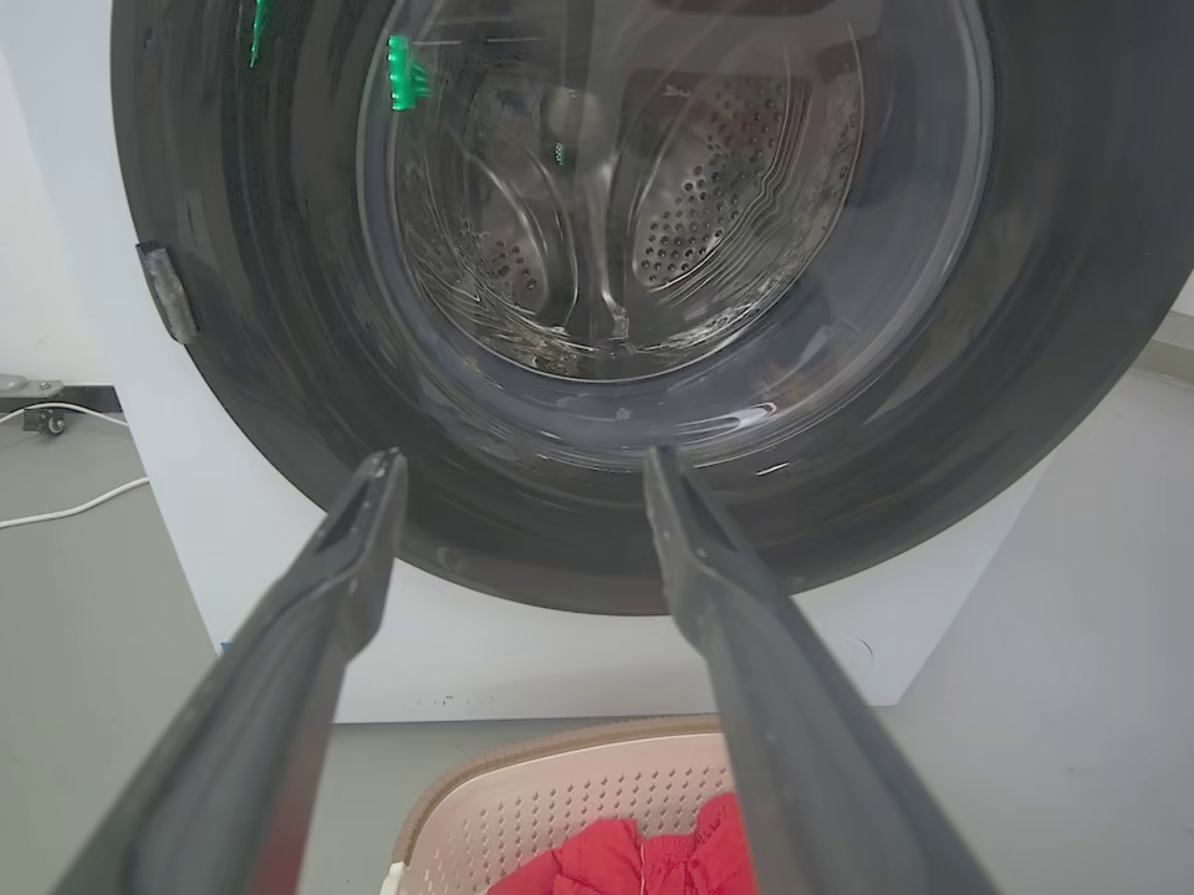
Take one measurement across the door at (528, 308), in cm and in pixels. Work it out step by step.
Real size ≈ 48.7 cm
Opposite edges: (158, 308), (1168, 308)
Apparent size = 1168 − 158 = 1010 px
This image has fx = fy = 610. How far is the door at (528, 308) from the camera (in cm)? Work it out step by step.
Depth = focal length × real size ÷ apparent size = 610 × 48.7 ÷ 1010 = 29.4 cm
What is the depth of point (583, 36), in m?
0.298
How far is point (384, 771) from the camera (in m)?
0.546
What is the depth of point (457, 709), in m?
0.544
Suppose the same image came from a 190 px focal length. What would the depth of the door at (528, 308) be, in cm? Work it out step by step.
Depth = focal length × real size ÷ apparent size = 190 × 48.7 ÷ 1010 = 9.2 cm
